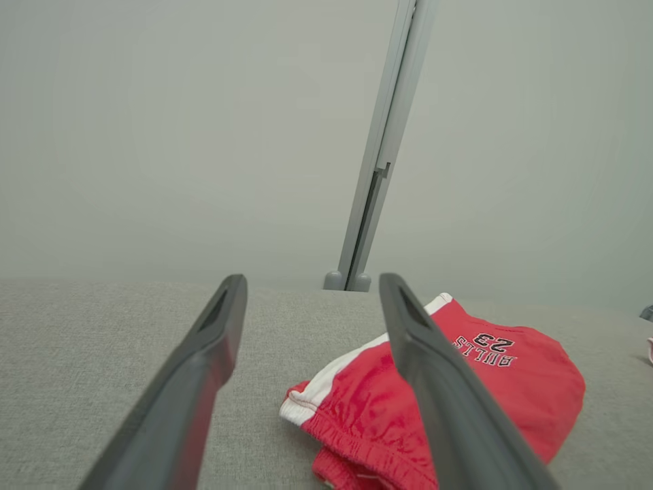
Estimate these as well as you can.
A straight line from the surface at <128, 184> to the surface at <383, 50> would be 551 mm long.
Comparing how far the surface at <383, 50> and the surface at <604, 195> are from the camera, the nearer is the surface at <383, 50>.
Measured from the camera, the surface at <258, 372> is 281 mm away.
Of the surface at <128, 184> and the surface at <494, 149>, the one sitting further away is the surface at <494, 149>.
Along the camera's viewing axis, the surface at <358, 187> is 734 mm out.
